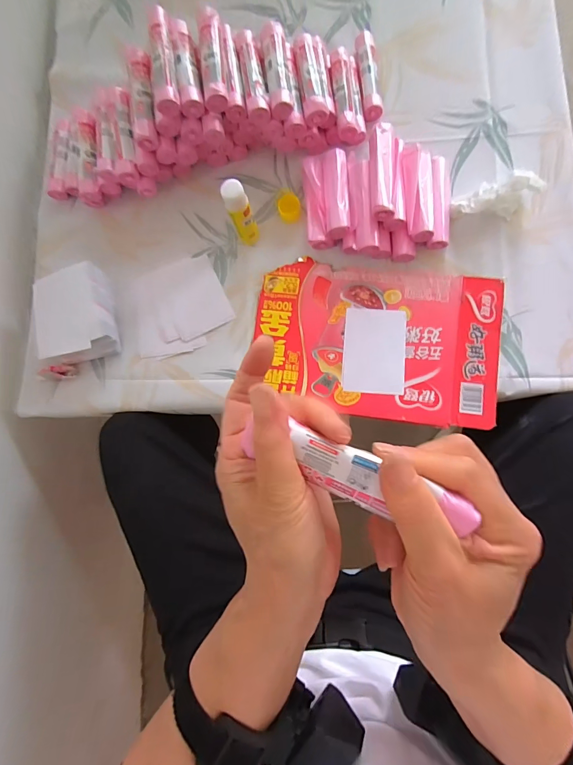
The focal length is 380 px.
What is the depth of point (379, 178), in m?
0.465
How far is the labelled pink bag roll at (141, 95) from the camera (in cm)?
49.0
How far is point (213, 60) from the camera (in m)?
0.452
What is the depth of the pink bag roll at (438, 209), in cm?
50.9
